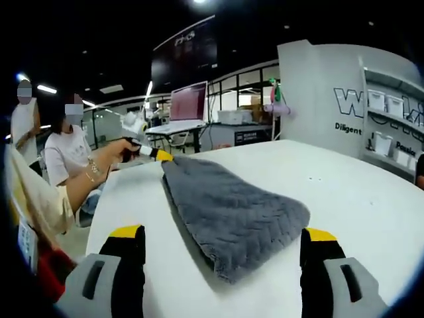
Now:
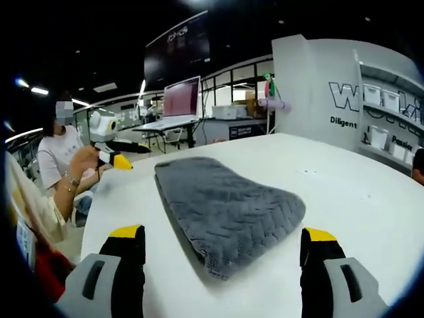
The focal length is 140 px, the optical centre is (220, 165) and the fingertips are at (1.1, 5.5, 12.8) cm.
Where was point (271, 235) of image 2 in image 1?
[278, 241]
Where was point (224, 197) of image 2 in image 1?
[232, 204]
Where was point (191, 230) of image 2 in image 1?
[200, 235]
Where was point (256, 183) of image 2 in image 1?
[262, 190]
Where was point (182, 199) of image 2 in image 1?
[190, 203]
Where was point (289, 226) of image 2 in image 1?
[294, 233]
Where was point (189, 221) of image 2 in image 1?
[197, 226]
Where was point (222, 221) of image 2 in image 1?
[230, 227]
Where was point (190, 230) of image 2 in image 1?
[199, 234]
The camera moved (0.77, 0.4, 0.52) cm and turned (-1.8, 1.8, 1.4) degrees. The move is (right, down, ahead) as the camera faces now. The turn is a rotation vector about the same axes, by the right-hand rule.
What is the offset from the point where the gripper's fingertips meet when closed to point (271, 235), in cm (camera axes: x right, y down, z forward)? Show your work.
In image 1: (278, 241)
Lens distortion: too large to triangulate
Depth ≈ 14.2 cm
Right of the camera ≈ 6.1 cm
Down from the camera ≈ 8.2 cm
From the fingertips = (right, down, depth) − fingertips = (6.1, 8.2, 14.2) − (1.1, 5.5, 12.8) = (5.0, 2.7, 1.4) cm
If I closed now, would that point be between the fingertips? no
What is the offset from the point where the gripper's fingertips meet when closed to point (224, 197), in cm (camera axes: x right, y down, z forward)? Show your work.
In image 1: (232, 204)
Lens distortion: small
Without the rotation = (232, 204) rotated by (1.8, -1.8, -1.4) degrees = (228, 199)
Shift in x = 228 − 224 = 4 px, too small to triangulate
Depth ≈ 22.2 cm
Right of the camera ≈ 0.8 cm
Down from the camera ≈ 5.2 cm
From the fingertips = (right, down, depth) − fingertips = (0.8, 5.2, 22.2) − (1.1, 5.5, 12.8) = (-0.3, -0.3, 9.4) cm
If I closed now, would that point be between the fingertips? no
